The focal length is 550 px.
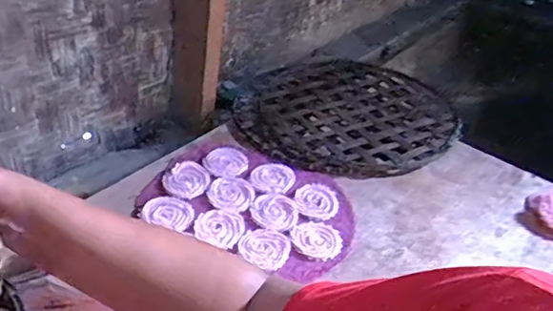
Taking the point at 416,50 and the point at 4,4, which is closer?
the point at 4,4

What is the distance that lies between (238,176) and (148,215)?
0.169m

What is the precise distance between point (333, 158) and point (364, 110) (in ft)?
0.695

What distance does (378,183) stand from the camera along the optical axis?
967mm

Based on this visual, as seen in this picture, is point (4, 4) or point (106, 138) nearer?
point (4, 4)

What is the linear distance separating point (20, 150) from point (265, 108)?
18.47 inches

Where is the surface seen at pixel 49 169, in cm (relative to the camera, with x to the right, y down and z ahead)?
(-41.8, 2.5, 100.6)

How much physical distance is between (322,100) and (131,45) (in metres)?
0.409

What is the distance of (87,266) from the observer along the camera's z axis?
0.417 metres

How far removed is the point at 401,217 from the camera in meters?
0.900

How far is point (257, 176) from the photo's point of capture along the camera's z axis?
0.943 m

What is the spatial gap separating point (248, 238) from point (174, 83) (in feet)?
1.477

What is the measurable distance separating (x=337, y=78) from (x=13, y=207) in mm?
930

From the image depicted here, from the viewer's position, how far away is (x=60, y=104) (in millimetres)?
962

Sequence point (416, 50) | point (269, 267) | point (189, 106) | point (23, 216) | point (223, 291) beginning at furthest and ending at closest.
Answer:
point (416, 50) > point (189, 106) > point (269, 267) > point (223, 291) > point (23, 216)

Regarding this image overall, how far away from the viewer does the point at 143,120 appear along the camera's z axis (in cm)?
114.2

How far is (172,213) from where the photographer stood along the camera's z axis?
853mm

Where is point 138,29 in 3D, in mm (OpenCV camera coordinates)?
(-255, -234, 1012)

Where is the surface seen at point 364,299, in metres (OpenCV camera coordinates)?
(0.058, 0.094, 0.358)

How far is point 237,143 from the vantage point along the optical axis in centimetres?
102.6

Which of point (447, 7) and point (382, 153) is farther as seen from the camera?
point (447, 7)

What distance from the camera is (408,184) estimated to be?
97.3 cm

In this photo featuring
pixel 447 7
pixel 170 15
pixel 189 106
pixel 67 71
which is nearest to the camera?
pixel 67 71
